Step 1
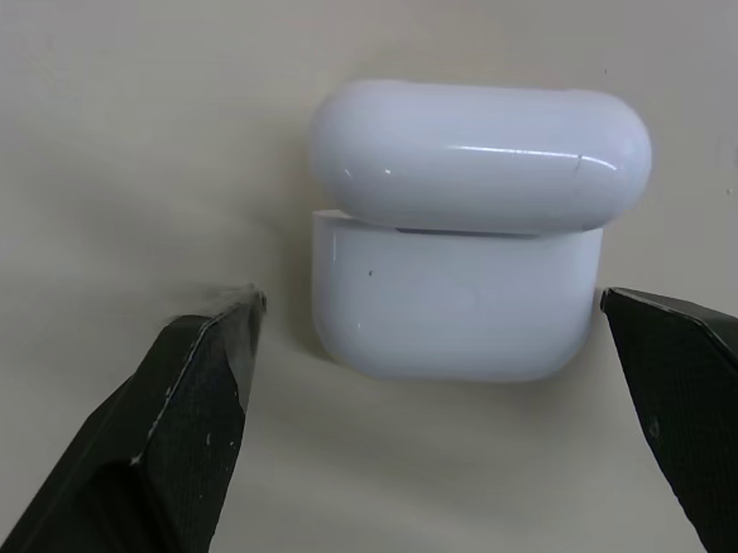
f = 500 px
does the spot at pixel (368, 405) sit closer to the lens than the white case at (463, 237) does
no
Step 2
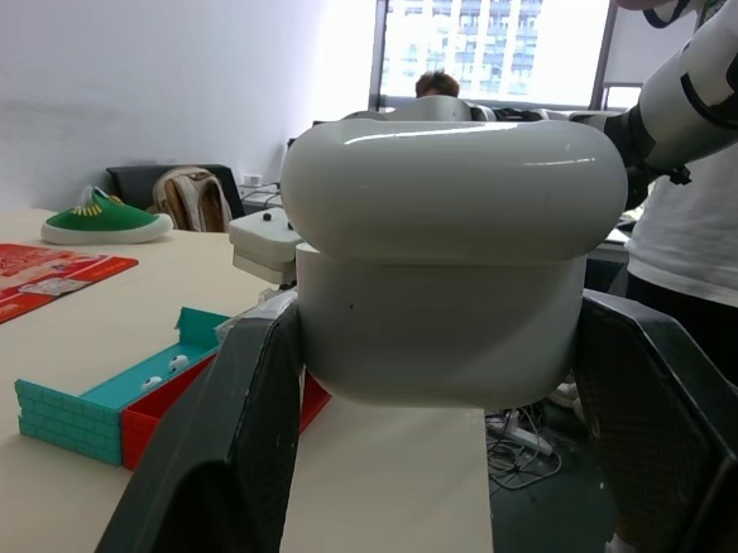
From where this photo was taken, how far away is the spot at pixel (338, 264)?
8.6 cm
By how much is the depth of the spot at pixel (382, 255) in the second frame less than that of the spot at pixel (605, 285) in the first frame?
2.6 cm
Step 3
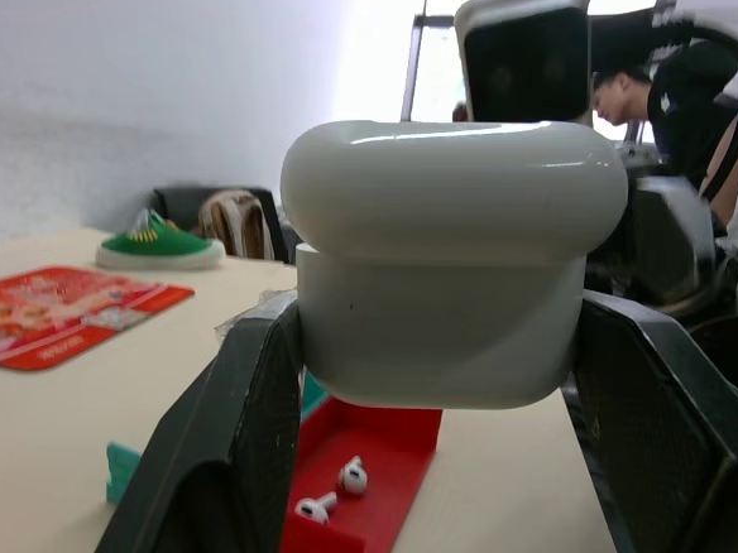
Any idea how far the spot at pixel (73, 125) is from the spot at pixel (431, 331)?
101.0 cm
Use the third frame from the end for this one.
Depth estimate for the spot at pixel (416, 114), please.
7.2 cm
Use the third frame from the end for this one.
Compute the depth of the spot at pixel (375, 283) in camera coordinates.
8.6 cm
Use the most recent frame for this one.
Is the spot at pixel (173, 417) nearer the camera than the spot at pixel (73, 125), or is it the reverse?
the spot at pixel (173, 417)
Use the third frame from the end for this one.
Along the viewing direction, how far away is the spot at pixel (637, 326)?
8.6 cm
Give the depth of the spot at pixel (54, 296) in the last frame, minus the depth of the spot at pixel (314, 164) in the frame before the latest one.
49.0 cm
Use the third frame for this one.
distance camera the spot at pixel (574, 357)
9.1 cm
